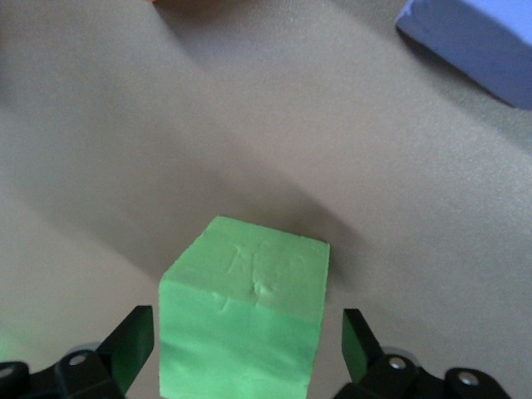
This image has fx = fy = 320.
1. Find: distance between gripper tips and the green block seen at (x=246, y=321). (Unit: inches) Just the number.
2.2
